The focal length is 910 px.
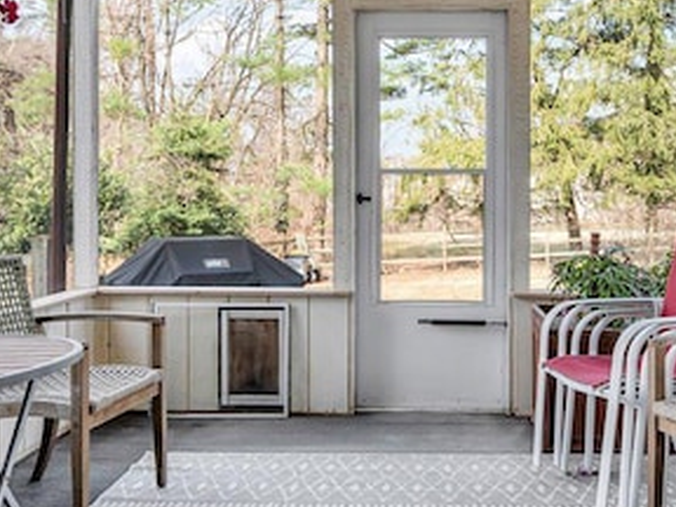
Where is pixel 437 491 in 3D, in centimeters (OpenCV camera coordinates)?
(37, 87, 339)

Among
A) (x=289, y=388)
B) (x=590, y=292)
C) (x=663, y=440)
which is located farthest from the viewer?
(x=289, y=388)

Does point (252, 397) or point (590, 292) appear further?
point (252, 397)

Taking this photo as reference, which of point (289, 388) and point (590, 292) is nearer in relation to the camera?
point (590, 292)

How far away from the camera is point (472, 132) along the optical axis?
181 inches

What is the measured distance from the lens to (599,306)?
3688 mm

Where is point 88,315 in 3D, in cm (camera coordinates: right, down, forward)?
(-91, 22, 349)

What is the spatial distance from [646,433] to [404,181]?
203 cm

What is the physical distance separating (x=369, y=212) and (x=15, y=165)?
5.48 ft

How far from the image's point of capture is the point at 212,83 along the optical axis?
475cm

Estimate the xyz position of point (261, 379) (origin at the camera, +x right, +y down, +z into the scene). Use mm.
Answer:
(-373, 624, 4685)

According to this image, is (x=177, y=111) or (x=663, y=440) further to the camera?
(x=177, y=111)

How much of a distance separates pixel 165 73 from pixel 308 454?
83.6 inches

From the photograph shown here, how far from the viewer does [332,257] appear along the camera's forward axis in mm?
4677

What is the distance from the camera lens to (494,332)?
462 centimetres

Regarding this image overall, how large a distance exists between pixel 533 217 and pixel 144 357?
2077 millimetres

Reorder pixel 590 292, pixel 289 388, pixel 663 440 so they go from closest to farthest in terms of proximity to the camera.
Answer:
pixel 663 440
pixel 590 292
pixel 289 388

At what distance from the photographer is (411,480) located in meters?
3.54

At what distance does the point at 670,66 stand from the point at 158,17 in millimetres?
2638

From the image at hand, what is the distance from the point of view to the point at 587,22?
447cm

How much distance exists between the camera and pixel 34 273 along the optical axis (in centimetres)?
429

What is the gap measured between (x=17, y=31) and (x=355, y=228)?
1805mm

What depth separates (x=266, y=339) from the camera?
4686mm
